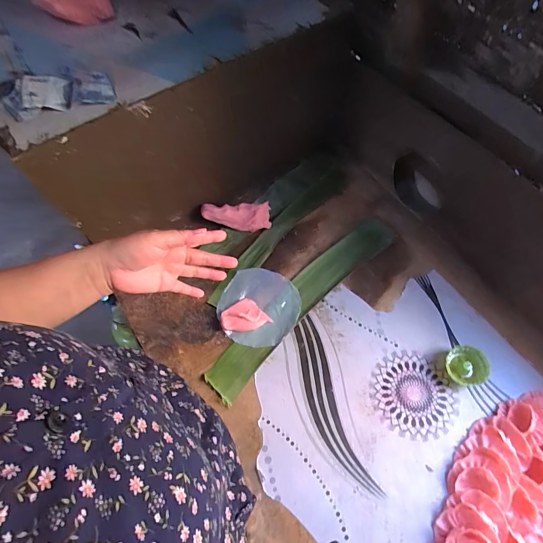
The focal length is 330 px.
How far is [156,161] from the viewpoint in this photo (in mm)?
554

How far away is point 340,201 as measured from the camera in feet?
2.201

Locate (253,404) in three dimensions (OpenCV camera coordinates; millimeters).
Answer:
(-26, 207, 489)

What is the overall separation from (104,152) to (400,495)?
61.3 centimetres

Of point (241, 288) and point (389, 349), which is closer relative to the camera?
point (389, 349)

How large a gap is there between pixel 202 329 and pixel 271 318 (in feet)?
0.384

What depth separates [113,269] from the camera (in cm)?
36.6

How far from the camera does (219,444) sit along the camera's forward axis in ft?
1.072

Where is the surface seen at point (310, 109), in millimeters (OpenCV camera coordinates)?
(74, -282, 639)

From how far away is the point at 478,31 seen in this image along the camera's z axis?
59.3 centimetres

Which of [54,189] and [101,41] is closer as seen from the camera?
[54,189]

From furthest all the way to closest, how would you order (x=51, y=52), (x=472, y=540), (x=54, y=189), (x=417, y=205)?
(x=417, y=205)
(x=51, y=52)
(x=54, y=189)
(x=472, y=540)

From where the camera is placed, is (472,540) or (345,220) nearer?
(472,540)

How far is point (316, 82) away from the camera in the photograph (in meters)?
0.591

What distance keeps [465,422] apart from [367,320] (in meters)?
0.209

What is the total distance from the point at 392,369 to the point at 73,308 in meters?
0.436

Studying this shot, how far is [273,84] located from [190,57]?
0.126 meters

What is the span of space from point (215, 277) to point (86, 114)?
257 millimetres

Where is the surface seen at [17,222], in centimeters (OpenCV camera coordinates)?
(-127.7, -22.3, 183.9)

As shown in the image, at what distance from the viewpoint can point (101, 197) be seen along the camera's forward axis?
528 mm

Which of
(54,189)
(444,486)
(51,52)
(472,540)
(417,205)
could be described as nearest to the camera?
(472,540)

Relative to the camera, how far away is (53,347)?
26.3cm

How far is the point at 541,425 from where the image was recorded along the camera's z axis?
0.405 m
